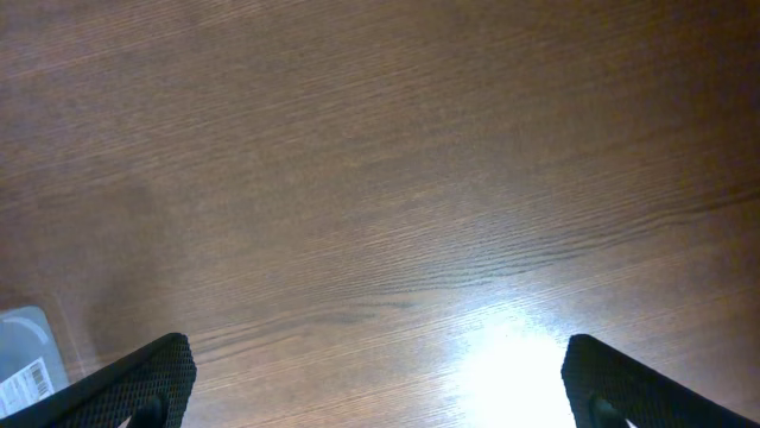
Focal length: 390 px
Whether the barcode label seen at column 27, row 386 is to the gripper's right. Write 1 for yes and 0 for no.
0
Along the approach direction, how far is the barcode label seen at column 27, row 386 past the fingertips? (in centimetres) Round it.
14 centimetres forward.
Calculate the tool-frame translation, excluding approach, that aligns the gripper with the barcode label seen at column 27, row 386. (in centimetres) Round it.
27 centimetres left, 18 centimetres down.
